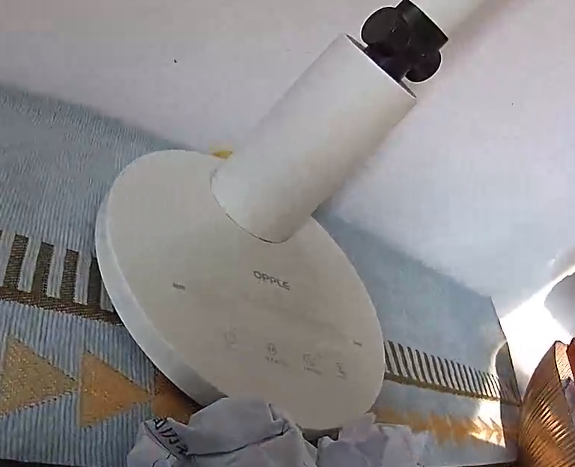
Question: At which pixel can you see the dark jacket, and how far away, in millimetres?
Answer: not in frame

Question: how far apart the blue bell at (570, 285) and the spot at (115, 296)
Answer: blue bell not visible

